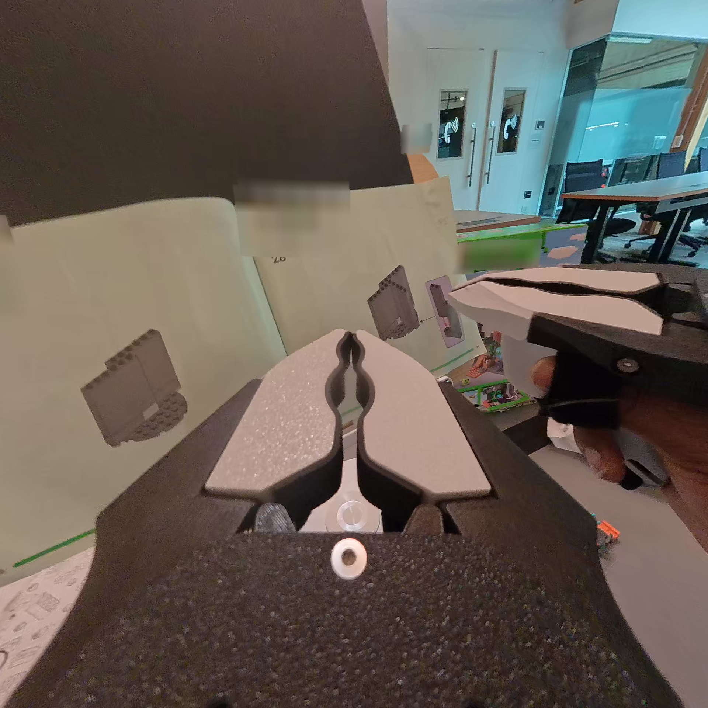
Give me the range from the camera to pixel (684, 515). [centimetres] Roughly 14.2 cm from the viewpoint.
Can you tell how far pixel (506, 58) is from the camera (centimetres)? 418.1 cm.
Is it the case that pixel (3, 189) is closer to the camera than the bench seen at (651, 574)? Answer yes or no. yes
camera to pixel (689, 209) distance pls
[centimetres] Roughly 284.2 cm.
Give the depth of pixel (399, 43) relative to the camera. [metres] Approximately 3.669 m.
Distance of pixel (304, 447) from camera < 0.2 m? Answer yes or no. yes
